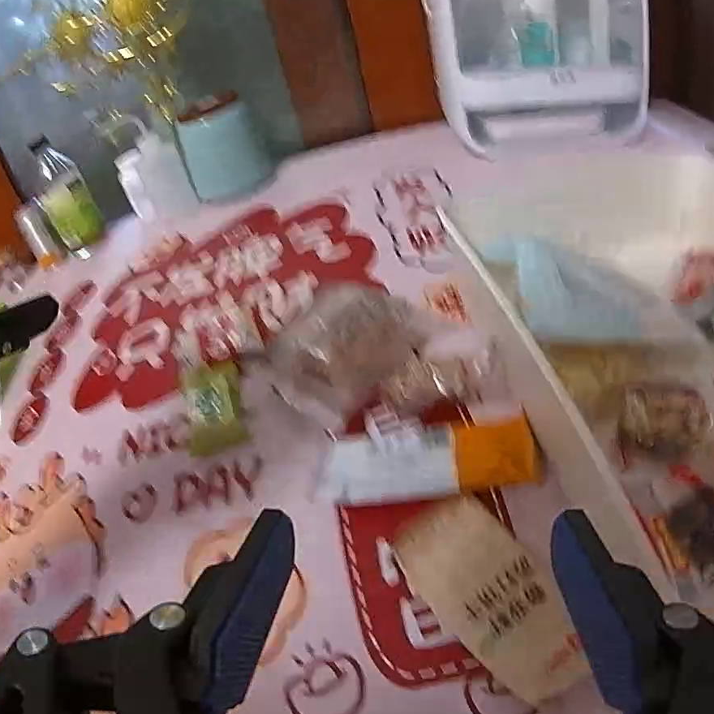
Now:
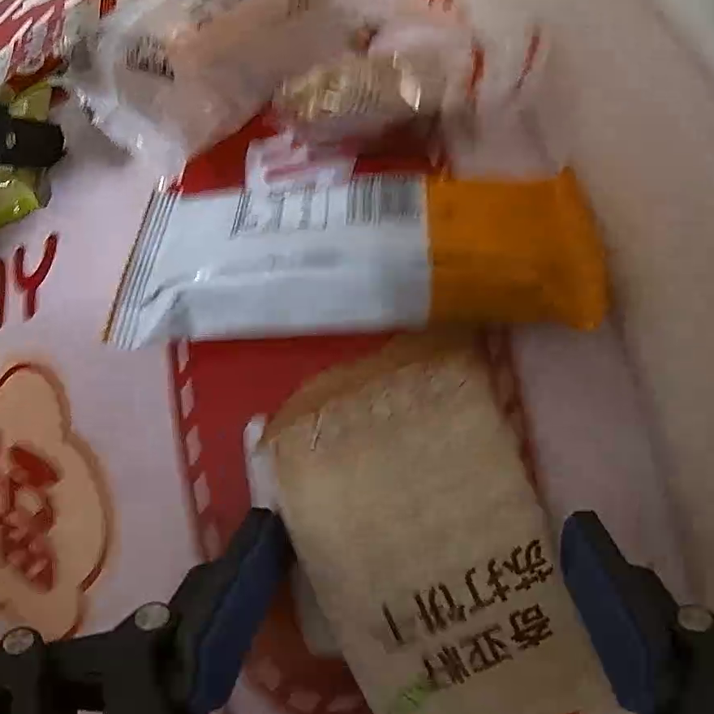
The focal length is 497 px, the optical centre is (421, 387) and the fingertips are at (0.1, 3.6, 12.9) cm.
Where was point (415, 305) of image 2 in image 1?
[451, 483]
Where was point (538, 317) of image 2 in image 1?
[508, 481]
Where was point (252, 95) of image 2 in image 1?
[366, 387]
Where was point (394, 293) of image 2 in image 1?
[441, 477]
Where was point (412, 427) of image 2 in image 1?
[456, 529]
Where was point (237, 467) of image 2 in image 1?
[374, 562]
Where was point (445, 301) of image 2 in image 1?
[464, 479]
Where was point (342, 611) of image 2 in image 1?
[446, 610]
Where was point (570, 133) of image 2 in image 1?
[520, 391]
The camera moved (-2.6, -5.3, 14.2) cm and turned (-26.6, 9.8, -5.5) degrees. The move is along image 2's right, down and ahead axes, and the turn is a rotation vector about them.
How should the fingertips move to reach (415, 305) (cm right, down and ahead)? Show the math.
Match in image 1: (451, 483)
Lens distortion: too large to triangulate
Depth by eye ≈ 11.1 cm
Right of the camera = (x - centre x) * depth / focal length = (415 - 421) * 11.1 / 497 = -0.1 cm
Down from the camera = (y - centre y) * depth / focal length = (305 - 387) * 11.1 / 497 = -1.8 cm
From the fingertips = (right, down, depth) - fingertips = (-0.1, -1.8, 11.1) - (0.1, 3.6, 12.9) = (-0.2, -5.4, -1.8) cm
If I closed now, would that point be between the fingertips? no
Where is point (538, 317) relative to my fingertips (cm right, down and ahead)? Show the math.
Match in image 1: (508, 481)
Lens distortion: small
Corrected for the turn = (508, 481) rotated by (26.6, -9.8, 5.5) degrees = (423, 250)
Disparity in x = 423 - 538 = -115 px
Pixels from centre = 423 - 421 = 2 px
Depth = (focal length * move right - pixels from centre * move ahead) / disparity = (497 * (-2.6) - 2 * 14.2) / (-115) = (-1292.2 - 28.4) / (-115) = -1320.6 / (-115) = 11.5 cm
Right of the camera = (x - centre x) * depth / focal length = (538 - 421) * 11.5 / 497 = 2.7 cm
Down from the camera = (y - centre y) * depth / focal length = (317 - 387) * 11.5 / 497 = -1.6 cm
From the fingertips = (right, down, depth) - fingertips = (2.7, -1.6, 11.5) - (0.1, 3.6, 12.9) = (2.6, -5.2, -1.4) cm
If I closed now, would that point be between the fingertips? no
